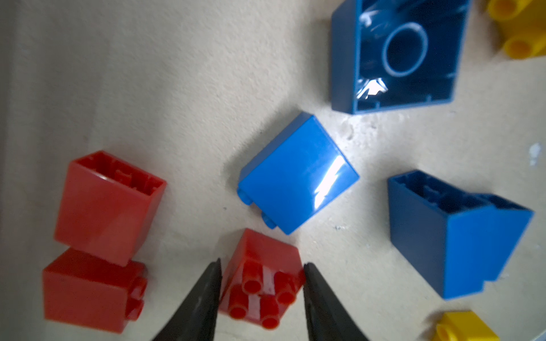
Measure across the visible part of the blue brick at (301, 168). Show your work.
True size ~ 3.8 cm
Edge pixels: (256, 205), (334, 142)
Size in the image = sqrt((334 - 256)**2 + (205 - 142)**2) = 100 px
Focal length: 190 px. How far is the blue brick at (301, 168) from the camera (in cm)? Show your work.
Distance = focal length * true size / size in the image = 190 * 3.8 / 100 = 7.2 cm
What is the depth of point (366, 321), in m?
0.126
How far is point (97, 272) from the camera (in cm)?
9.3
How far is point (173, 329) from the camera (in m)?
0.058
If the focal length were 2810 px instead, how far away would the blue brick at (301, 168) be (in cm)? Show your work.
Distance = focal length * true size / size in the image = 2810 * 3.8 / 100 = 106.8 cm
